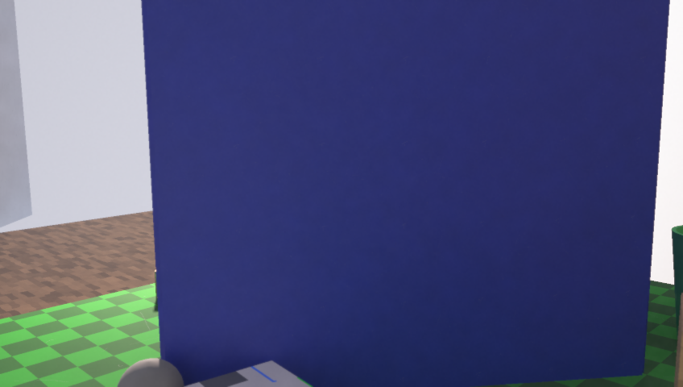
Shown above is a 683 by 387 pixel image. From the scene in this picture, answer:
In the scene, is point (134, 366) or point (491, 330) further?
point (491, 330)

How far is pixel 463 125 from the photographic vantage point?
1.315 ft

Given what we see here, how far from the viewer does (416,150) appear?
1.310 feet

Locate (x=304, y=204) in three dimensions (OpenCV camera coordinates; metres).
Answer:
(-0.023, 0.007, 0.396)

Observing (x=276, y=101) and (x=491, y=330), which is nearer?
(x=276, y=101)

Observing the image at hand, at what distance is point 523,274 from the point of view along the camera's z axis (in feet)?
1.384

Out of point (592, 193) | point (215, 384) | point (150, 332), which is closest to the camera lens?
point (215, 384)

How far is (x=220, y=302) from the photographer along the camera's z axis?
39.8 centimetres

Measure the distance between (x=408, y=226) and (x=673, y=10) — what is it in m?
0.758

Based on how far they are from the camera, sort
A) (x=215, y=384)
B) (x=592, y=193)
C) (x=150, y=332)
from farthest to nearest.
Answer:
(x=150, y=332) → (x=592, y=193) → (x=215, y=384)

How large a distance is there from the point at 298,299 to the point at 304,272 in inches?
0.73

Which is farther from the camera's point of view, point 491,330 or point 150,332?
point 150,332

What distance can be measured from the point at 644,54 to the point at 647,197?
0.095 m

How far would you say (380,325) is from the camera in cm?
41.4

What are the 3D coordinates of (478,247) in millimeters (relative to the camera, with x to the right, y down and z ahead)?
(91, 36, 415)

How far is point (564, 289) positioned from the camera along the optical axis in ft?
1.401

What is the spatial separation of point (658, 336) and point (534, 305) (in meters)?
0.163

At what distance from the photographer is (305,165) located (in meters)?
0.392

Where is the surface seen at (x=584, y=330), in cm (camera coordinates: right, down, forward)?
(16.8, 9.5, 43.4)

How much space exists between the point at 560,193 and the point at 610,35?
0.106 metres

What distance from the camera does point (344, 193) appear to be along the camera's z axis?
0.398 metres

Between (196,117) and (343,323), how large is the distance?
6.38 inches

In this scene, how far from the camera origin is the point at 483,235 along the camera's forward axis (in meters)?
0.414
